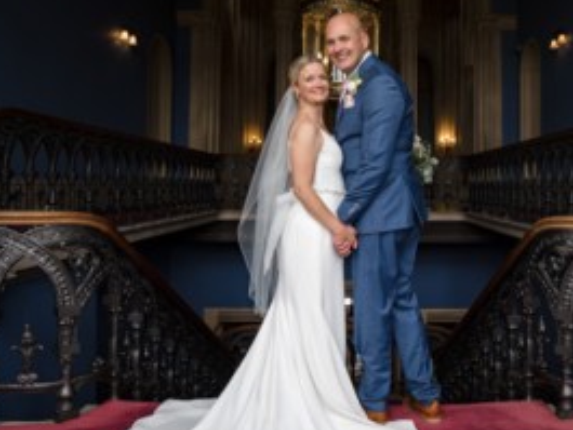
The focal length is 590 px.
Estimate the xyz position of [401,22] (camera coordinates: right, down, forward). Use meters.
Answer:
(2.53, -4.20, 12.42)

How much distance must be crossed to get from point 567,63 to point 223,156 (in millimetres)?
6348

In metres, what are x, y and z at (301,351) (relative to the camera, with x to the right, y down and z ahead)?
(0.08, 0.59, 2.68)

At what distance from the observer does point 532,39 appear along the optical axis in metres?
11.4

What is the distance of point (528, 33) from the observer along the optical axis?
11.7 meters

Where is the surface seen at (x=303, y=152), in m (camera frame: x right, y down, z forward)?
(0.09, -0.28, 2.63)

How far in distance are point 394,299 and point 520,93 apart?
10.8 meters

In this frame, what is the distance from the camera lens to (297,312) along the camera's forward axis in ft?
8.88

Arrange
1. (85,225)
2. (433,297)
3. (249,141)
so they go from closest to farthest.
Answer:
(85,225) < (433,297) < (249,141)

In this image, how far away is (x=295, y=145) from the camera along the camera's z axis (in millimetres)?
2635

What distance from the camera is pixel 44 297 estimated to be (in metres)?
7.33

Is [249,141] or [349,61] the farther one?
[249,141]

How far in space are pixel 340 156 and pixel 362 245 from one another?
433 mm

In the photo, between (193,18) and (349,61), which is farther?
(193,18)

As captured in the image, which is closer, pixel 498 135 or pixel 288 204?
pixel 288 204

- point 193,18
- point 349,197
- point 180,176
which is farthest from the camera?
point 193,18

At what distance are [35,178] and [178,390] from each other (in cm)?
237

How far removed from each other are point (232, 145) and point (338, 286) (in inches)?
585

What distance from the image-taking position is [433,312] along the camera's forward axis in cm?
1088

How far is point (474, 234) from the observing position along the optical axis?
10128 mm

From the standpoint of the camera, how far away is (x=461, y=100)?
15014 mm

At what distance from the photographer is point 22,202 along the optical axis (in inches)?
214

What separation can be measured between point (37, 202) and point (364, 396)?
3.95 m
